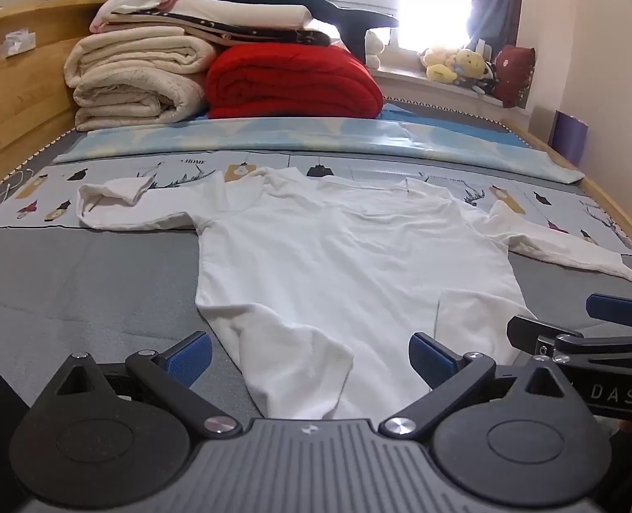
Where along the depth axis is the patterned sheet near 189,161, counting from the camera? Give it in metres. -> Maybe 0.637 metres.
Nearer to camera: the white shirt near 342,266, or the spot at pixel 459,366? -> The spot at pixel 459,366 is closer to the camera.
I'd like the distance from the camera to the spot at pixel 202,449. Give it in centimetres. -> Depth: 5.0 centimetres.
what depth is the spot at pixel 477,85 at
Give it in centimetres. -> 132.0 centimetres or so.
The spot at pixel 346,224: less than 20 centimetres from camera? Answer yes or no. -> no
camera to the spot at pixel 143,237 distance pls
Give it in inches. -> About 16.7 inches.
